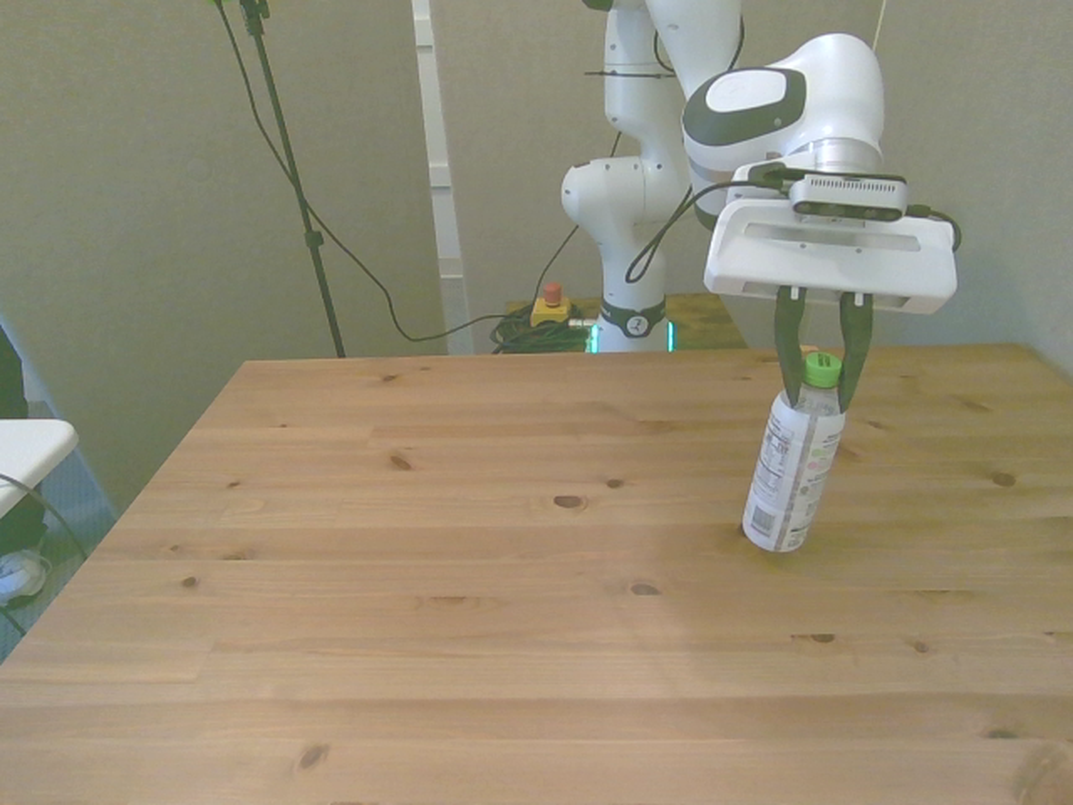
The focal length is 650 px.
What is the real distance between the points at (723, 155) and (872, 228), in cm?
14.6
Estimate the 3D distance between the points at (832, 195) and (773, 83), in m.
0.12
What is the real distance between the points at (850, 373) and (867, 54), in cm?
29.1
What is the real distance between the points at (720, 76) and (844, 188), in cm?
16.0
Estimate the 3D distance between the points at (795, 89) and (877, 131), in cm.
7.9
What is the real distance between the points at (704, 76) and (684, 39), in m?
0.04
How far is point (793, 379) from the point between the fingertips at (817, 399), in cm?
2.6
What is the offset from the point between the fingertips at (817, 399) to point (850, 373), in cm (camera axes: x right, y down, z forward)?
2.3, -2.1, -0.8
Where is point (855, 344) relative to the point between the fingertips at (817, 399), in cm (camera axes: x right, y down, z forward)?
3.0, -4.4, -0.1
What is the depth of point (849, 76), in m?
0.56
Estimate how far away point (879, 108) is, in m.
0.56
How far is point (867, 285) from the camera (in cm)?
52.9
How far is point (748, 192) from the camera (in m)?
0.56
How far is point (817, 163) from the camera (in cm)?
54.3
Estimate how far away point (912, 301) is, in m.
0.54
